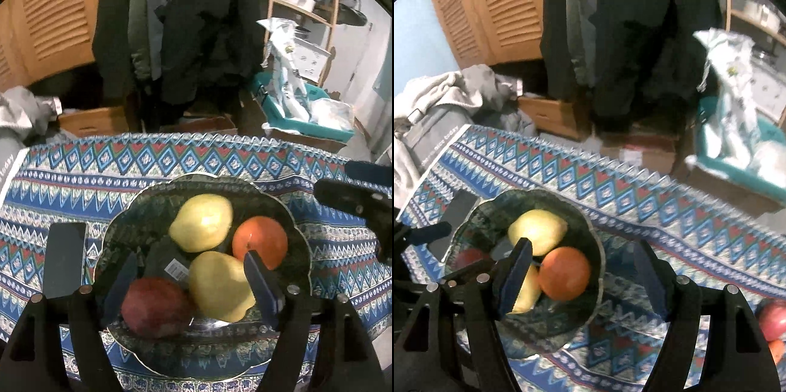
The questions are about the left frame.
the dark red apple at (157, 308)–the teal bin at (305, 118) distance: 59.4 centimetres
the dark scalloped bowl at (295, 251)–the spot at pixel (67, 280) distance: 29.8 centimetres
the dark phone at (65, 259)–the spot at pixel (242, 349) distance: 26.5 centimetres
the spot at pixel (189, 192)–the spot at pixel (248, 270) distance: 14.6 centimetres
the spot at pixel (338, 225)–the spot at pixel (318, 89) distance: 63.3 centimetres
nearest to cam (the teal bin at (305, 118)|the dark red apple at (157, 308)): the dark red apple
